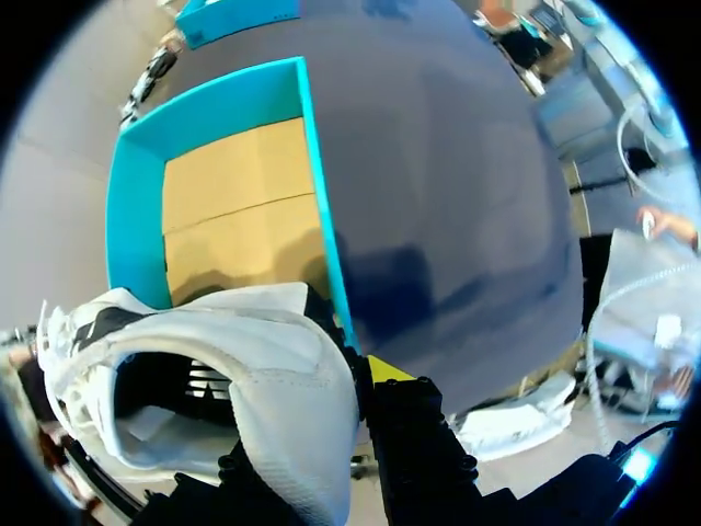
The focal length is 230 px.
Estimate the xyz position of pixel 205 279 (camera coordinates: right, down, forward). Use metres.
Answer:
(-0.227, 0.018, 0.317)

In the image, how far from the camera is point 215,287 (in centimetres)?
31.8

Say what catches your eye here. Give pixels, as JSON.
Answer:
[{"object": "teal shoebox", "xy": [315, 186]}, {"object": "white shoe", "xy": [209, 351]}]

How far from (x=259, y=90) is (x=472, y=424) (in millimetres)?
1751

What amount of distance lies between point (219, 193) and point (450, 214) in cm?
37.9

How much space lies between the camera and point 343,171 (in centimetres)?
33.7

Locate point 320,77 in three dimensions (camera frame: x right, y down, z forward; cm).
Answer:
(-5.5, -36.6, 33.0)

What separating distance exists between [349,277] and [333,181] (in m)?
0.149

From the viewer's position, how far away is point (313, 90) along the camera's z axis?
33.0cm

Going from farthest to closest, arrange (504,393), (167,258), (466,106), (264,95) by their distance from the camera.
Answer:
(504,393), (466,106), (167,258), (264,95)

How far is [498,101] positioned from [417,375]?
639 mm

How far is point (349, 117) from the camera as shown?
0.336 meters

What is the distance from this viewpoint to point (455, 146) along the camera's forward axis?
0.352 meters

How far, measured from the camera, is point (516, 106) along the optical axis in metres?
0.368

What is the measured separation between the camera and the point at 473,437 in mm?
1022

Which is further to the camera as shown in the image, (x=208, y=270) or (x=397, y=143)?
(x=397, y=143)

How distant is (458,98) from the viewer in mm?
353
